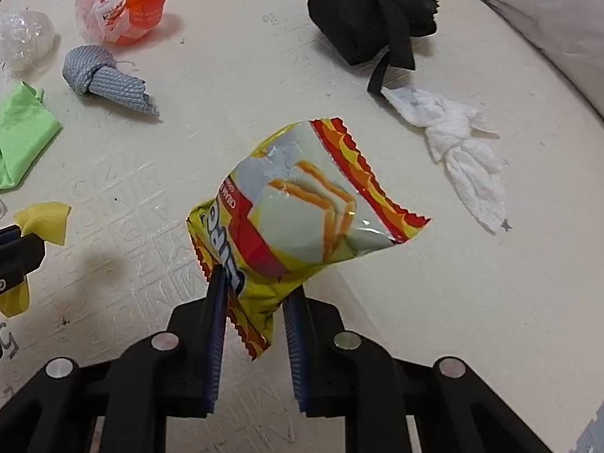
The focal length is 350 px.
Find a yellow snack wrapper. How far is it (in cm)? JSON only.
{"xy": [303, 204], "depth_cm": 8.9}
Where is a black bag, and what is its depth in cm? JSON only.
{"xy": [362, 13], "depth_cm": 23.0}
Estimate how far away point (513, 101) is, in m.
0.250
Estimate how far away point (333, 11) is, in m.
0.238
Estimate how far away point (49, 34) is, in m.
0.298
